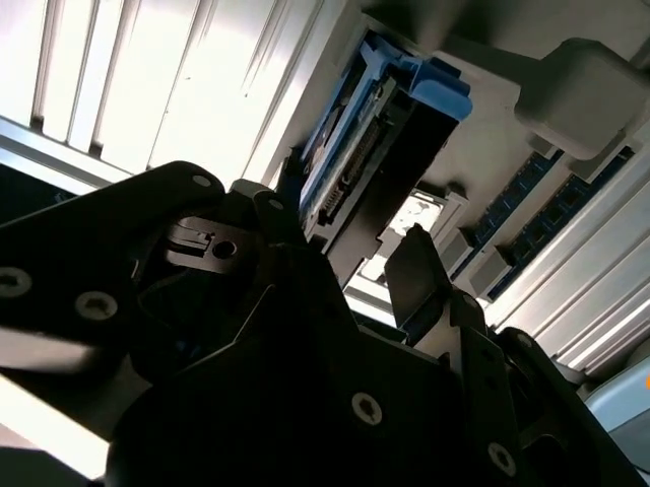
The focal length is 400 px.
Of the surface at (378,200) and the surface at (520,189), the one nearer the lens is the surface at (378,200).
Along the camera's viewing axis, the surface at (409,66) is 4.6 inches out.
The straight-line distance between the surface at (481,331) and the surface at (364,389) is 2.3 inches.
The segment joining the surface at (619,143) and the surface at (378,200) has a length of 8.3 inches.
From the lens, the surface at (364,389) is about 2.7 inches away.
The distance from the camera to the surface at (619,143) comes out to 9.8 inches.
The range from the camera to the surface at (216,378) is 2.7 inches.
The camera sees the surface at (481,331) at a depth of 4.4 inches.
